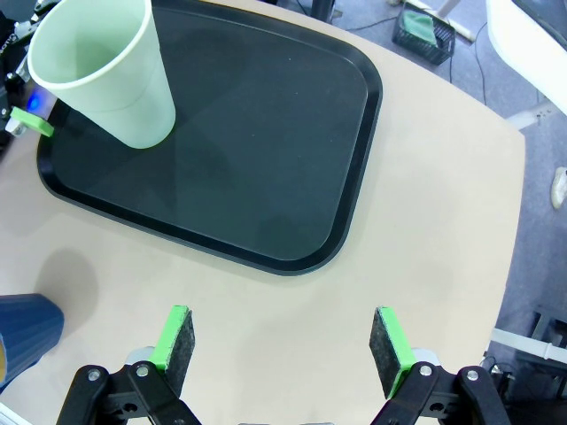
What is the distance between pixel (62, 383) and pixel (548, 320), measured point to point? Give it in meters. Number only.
2.100
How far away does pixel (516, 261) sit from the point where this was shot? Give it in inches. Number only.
52.8
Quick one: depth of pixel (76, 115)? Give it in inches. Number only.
11.4
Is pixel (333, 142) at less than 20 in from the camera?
yes
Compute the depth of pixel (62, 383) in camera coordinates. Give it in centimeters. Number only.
26.6
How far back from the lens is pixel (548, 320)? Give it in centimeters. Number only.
131.7
